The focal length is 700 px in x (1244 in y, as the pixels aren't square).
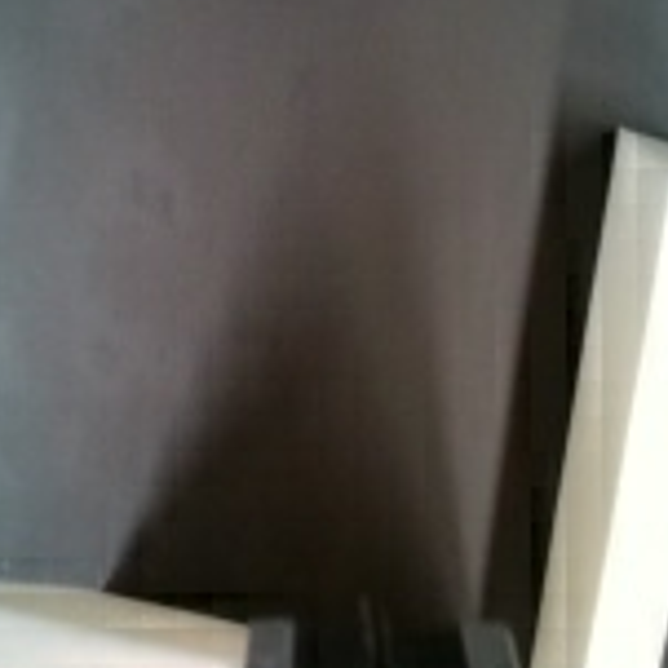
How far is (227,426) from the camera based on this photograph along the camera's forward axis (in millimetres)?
201

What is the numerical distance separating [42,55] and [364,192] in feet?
0.284

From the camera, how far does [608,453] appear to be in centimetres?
18.3

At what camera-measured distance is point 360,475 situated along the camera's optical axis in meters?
0.205

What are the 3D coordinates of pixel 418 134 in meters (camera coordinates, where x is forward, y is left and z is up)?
(0.187, -0.023, 0.030)

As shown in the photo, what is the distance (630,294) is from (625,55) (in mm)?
37

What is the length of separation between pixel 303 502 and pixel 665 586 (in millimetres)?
97

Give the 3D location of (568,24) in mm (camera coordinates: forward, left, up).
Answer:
(183, -61, 46)

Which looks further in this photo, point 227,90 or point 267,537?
point 267,537

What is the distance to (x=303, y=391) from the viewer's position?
0.655 ft

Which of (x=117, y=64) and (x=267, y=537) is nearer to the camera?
(x=117, y=64)

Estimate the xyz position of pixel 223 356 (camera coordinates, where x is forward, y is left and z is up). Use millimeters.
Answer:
(197, 31, -4)

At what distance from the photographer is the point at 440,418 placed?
203 millimetres

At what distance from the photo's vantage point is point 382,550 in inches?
8.26

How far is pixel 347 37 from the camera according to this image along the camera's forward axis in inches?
7.15

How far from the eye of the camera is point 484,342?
19.9cm

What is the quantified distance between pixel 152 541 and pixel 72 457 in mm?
27

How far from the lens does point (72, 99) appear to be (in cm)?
18.2

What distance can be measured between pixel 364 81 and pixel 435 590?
0.293ft
